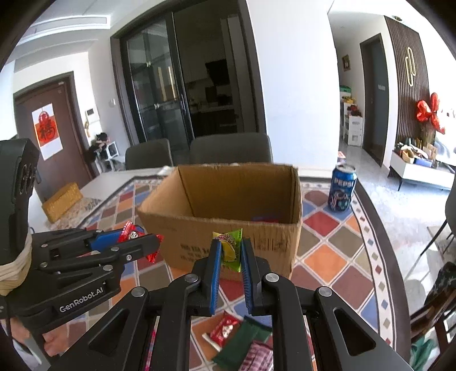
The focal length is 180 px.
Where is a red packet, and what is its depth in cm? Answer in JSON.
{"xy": [223, 331], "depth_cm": 19.1}
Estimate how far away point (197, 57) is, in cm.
270.1
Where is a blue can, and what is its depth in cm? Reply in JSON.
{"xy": [342, 188], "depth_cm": 33.9}
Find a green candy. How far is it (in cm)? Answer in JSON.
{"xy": [231, 250], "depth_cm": 11.2}
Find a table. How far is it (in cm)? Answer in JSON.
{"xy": [336, 256], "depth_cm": 27.7}
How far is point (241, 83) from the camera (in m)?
1.295
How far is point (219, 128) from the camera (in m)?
3.317
